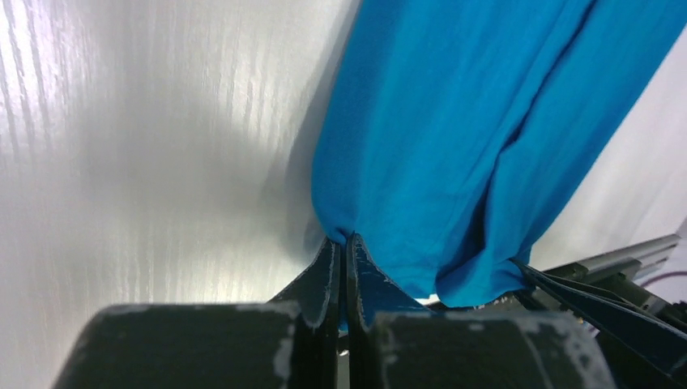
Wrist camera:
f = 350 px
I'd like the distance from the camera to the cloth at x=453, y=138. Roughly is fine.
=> 17 centimeters.
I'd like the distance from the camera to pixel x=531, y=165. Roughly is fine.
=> 22 centimeters.
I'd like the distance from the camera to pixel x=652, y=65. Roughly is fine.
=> 24 centimeters.
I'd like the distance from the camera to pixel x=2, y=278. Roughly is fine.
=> 10 centimeters.
